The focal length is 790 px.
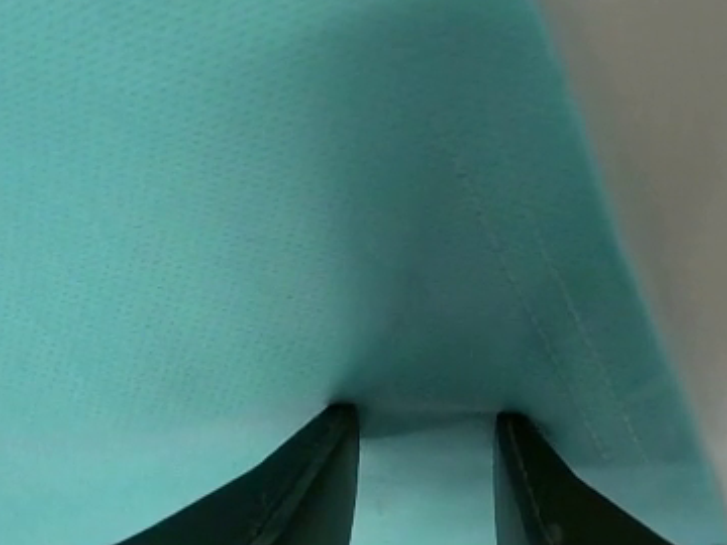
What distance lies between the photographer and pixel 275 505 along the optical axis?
0.315 ft

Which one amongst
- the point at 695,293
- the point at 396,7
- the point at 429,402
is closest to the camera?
the point at 396,7

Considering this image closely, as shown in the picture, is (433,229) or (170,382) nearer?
(433,229)

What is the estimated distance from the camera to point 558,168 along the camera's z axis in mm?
108

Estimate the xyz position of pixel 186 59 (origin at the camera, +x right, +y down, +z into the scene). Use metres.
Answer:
(-0.022, -0.027, 0.106)

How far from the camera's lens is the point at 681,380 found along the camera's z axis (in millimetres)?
131

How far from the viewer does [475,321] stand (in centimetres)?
12.7

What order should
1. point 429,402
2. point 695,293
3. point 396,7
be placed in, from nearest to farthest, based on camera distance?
1. point 396,7
2. point 695,293
3. point 429,402

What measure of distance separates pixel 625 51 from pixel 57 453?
0.131 metres

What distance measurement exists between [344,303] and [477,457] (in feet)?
0.143

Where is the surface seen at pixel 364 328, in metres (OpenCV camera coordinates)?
(0.000, 0.009, 0.131)

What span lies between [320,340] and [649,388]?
57mm

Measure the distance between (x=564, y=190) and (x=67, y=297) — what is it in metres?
0.081

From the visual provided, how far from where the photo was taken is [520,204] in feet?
0.368

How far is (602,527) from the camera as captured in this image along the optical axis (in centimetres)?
8.5

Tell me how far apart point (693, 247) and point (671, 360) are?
24 millimetres

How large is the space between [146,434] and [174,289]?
0.131ft

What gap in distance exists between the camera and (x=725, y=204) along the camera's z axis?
10.8 centimetres

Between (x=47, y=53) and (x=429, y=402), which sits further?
(x=429, y=402)

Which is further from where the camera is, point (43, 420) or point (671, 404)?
point (43, 420)

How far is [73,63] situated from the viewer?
4.28 inches

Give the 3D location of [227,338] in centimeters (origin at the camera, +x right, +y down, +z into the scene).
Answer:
(-2.2, 1.1, 13.6)

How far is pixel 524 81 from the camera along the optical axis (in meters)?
0.101
